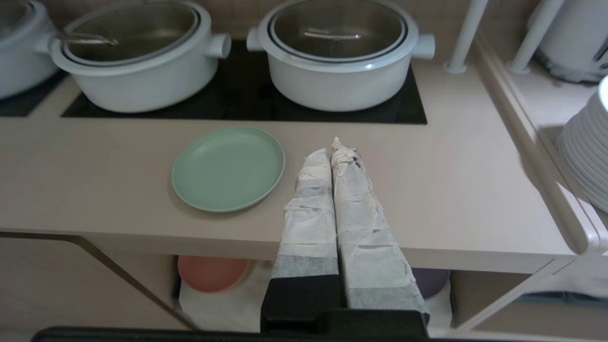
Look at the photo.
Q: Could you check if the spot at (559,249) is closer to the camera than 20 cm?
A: nope
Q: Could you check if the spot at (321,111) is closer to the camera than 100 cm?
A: yep
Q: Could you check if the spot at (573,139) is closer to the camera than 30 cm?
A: nope
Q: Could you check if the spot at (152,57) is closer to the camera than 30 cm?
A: nope
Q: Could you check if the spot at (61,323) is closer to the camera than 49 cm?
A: nope
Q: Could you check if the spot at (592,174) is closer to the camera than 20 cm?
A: nope
